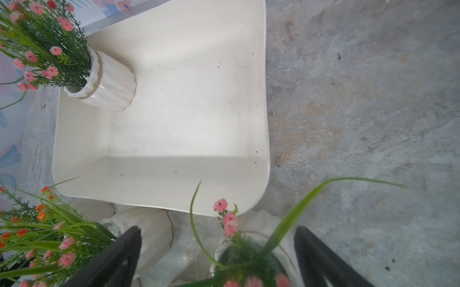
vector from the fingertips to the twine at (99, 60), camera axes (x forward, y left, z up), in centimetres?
[16.0, 19.1, 17.4]
